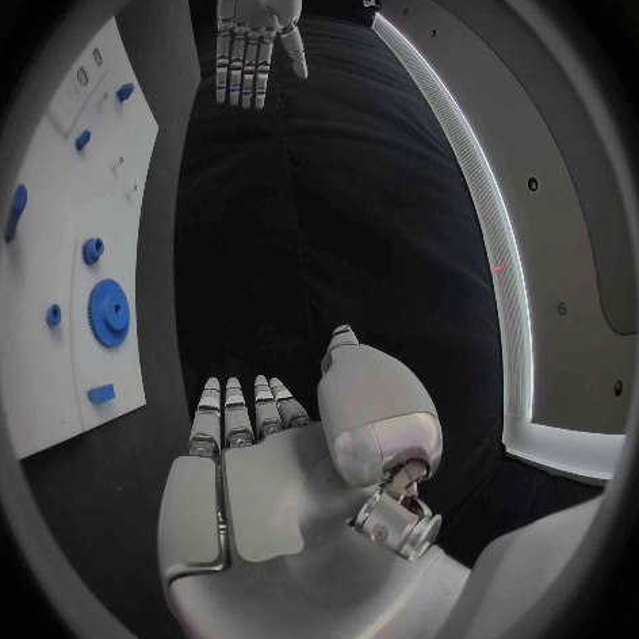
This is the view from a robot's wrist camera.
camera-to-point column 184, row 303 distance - 29.3 centimeters
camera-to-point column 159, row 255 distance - 24.2 centimeters
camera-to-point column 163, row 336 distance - 24.1 centimeters
